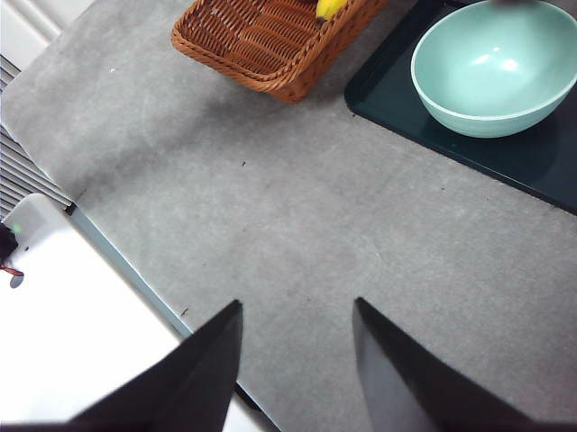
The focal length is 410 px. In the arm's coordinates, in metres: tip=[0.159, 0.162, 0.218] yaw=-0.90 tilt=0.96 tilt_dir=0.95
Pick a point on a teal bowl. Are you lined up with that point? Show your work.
Teal bowl: pixel (493, 67)
Where the gripper would land, going straight down: (400, 394)
Error right in the image ~ 0.117 m
Error up in the image ~ 0.260 m
Image right, in the arm's axes = (cos(yaw), sin(yaw)) = (cos(-0.90), sin(-0.90)) = (0.622, -0.783)
Image up, in the arm's axes = (-sin(yaw), cos(yaw)) = (0.783, 0.622)
Move = error right * image right + error up * image up = 0.117 * (0.622, -0.783) + 0.260 * (0.783, 0.622) = (0.276, 0.070) m
Target = tip + move = (0.159, 0.162) + (0.276, 0.070) = (0.435, 0.232) m
Distance to move = sqrt(0.276**2 + 0.070**2) = 0.285 m
Lined up (within 0.02 m)? 0.285 >= 0.02, so no
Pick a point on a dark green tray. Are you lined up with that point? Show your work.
Dark green tray: pixel (534, 161)
Where the gripper would land, going straight down: (400, 394)
Error right in the image ~ 0.124 m
Error up in the image ~ 0.162 m
Image right, in the arm's axes = (cos(yaw), sin(yaw)) = (cos(-0.90), sin(-0.90)) = (0.622, -0.783)
Image up, in the arm's axes = (-sin(yaw), cos(yaw)) = (0.783, 0.622)
Move = error right * image right + error up * image up = 0.124 * (0.622, -0.783) + 0.162 * (0.783, 0.622) = (0.204, 0.004) m
Target = tip + move = (0.159, 0.162) + (0.204, 0.004) = (0.363, 0.166) m
Distance to move = sqrt(0.204**2 + 0.004**2) = 0.204 m
Lined up (within 0.02 m)? 0.204 >= 0.02, so no
